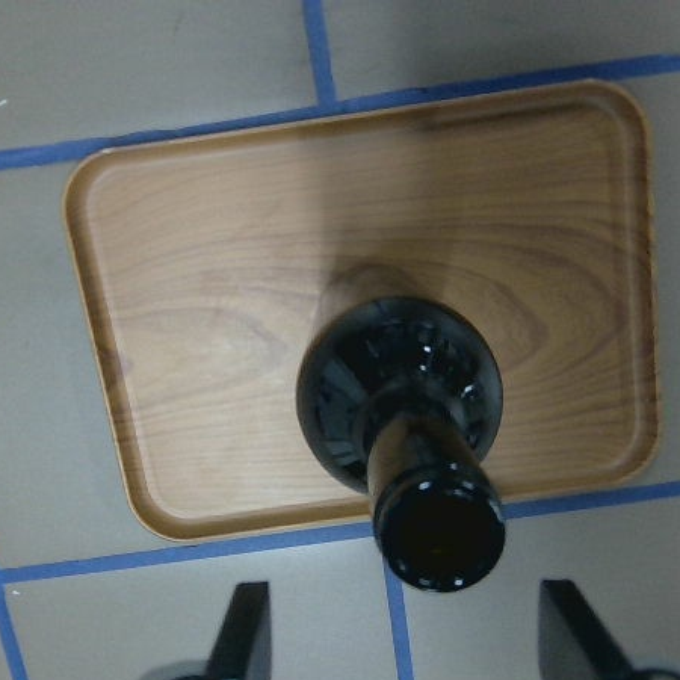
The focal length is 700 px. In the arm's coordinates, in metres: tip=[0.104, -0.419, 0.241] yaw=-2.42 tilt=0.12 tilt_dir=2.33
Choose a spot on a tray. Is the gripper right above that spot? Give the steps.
Tray: at (506, 200)
Spot straight below the gripper: (368, 369)
Gap right in the image ~ 0.075 m
Gap up in the image ~ 0.094 m
Image right, in the arm's axes = (cos(yaw), sin(yaw)) = (cos(-2.42), sin(-2.42)) = (-0.751, -0.661)
Image up, in the arm's axes = (-sin(yaw), cos(yaw)) = (0.661, -0.751)
Move = gap right * image right + gap up * image up = 0.075 * (-0.751, -0.661) + 0.094 * (0.661, -0.751) = (0.006, -0.120) m
Goal = tip + move = (0.104, -0.419) + (0.006, -0.120) = (0.110, -0.539) m
Length of the move = sqrt(0.006**2 + (-0.120)**2) = 0.120 m
Lined up (within 0.02 m)? 0.120 >= 0.02, so no
